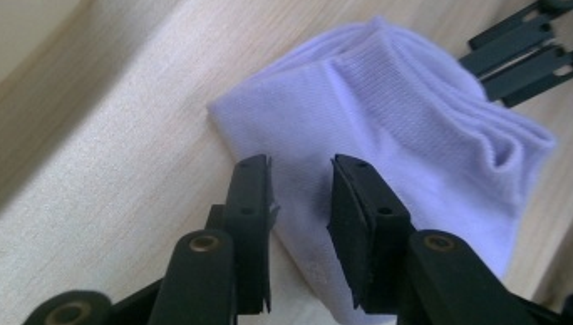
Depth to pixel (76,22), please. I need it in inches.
4.6
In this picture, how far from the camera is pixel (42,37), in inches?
4.4
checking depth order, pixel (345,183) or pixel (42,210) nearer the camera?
pixel (345,183)
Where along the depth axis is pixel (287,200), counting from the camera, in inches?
4.1
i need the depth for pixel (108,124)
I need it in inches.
4.6
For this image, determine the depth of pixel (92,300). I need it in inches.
2.2
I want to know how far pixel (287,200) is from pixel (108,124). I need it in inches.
2.6
